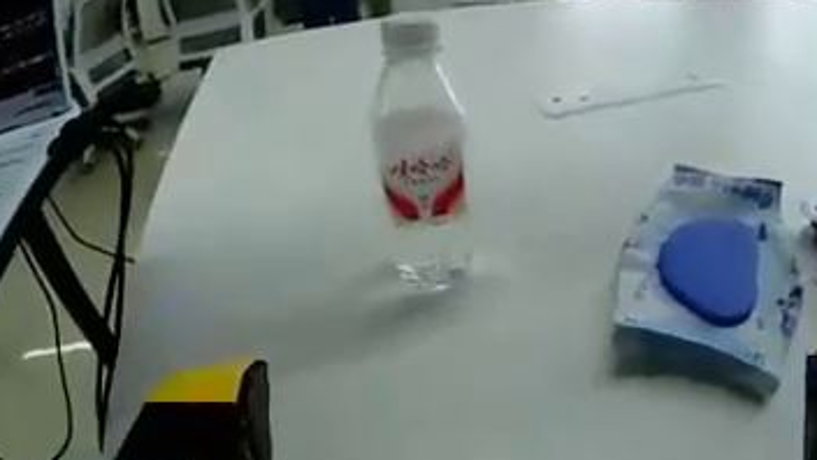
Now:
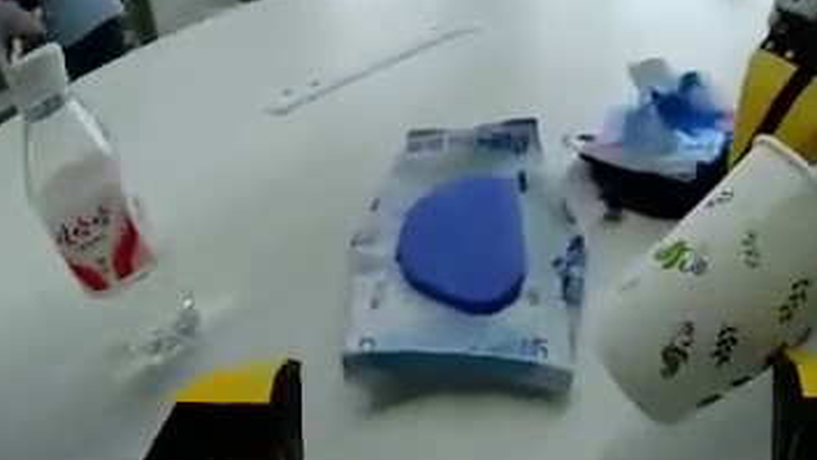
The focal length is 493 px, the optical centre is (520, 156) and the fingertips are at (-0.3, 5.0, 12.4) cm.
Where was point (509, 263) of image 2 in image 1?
[744, 293]
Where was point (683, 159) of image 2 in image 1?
out of view
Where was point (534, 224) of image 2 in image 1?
[767, 268]
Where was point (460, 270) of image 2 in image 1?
[706, 288]
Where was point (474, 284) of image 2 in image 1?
[716, 302]
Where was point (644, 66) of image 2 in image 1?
out of view
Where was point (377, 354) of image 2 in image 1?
[641, 329]
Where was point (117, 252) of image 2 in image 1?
[440, 194]
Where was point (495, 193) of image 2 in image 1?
[740, 236]
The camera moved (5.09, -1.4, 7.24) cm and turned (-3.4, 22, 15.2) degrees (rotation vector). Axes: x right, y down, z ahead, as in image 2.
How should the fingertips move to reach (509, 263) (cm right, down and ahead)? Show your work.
In image 1: (744, 293)
Lens distortion: too large to triangulate
Depth by eye ≈ 26.8 cm
Right of the camera = (x − centre x) × depth / focal length = (509 − 520) × 26.8 / 493 = -0.6 cm
Down from the camera = (y − centre y) × depth / focal length = (263 − 156) × 26.8 / 493 = 5.8 cm
Offset = (right, down, depth) − fingertips = (-0.6, 5.8, 26.8) − (-0.3, 5.0, 12.4) = (-0.3, 0.8, 14.4) cm
Between the fingers? no
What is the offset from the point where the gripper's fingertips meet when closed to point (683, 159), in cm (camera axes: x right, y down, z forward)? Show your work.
In image 1: out of view, so can't triangulate
Depth by eye ≈ 29.4 cm
Right of the camera ≈ 10.1 cm
Down from the camera ≈ 0.1 cm
Offset = (right, down, depth) − fingertips = (10.1, 0.1, 29.4) − (-0.3, 5.0, 12.4) = (10.4, -4.9, 17.0) cm
Between the fingers? no
